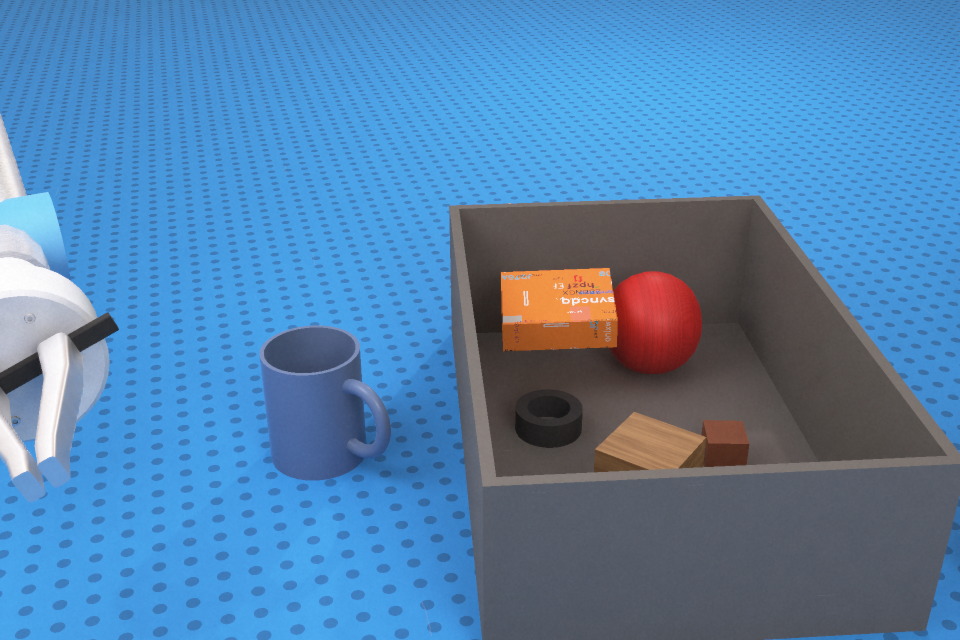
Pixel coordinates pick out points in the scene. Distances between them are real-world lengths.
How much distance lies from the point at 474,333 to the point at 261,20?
4.674 ft

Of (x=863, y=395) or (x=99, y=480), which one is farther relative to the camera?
(x=99, y=480)

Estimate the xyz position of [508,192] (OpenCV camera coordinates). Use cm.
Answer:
(3.2, -14.4, 125.1)

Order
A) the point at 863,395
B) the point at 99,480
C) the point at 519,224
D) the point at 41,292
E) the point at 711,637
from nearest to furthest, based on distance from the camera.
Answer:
the point at 41,292, the point at 711,637, the point at 863,395, the point at 99,480, the point at 519,224

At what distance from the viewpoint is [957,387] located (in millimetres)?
882

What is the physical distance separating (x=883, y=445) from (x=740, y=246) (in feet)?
0.966

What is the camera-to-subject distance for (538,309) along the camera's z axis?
2.731ft

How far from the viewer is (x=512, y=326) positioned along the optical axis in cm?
82.2

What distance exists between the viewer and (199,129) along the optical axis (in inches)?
57.11

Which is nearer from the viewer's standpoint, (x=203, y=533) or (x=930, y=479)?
(x=930, y=479)

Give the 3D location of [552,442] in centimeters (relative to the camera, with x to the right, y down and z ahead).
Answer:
(5.3, 8.9, 80.5)

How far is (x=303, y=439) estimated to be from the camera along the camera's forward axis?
2.501 ft

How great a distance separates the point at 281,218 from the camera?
1189 mm

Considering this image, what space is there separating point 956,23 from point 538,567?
1679 millimetres

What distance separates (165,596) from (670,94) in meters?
1.123

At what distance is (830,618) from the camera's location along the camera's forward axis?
25.10 inches

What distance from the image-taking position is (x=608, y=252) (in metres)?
0.930
